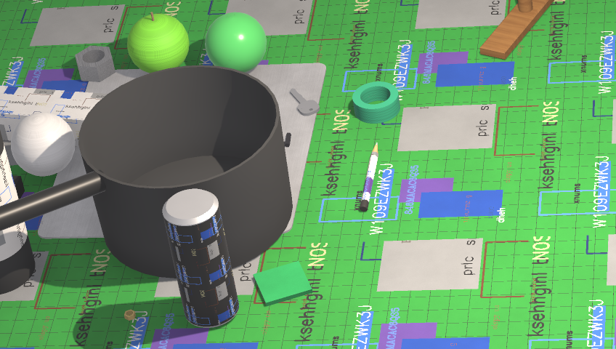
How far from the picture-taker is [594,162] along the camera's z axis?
2481mm

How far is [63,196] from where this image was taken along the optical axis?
2357 mm

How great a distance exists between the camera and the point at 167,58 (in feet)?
8.76

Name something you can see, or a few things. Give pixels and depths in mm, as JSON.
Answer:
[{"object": "pot", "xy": [176, 149], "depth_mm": 2560}]

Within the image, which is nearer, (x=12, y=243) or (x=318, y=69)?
(x=12, y=243)

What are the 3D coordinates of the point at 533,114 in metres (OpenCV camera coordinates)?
(0.233, -0.062, 2.558)

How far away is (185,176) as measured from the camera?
2545 millimetres

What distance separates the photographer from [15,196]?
2412 millimetres

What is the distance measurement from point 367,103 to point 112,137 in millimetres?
273

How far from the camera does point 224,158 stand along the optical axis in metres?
2.56

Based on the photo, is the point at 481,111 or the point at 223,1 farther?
the point at 223,1

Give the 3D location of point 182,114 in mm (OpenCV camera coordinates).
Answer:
(-129, -61, 2537)

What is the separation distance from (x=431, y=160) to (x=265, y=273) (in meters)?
0.23

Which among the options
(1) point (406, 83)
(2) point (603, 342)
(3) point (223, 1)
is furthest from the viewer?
(3) point (223, 1)

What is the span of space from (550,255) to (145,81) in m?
0.45

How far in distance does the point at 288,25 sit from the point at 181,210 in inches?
20.00

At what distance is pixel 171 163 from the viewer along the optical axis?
101.02 inches

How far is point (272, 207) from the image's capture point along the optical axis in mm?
2424
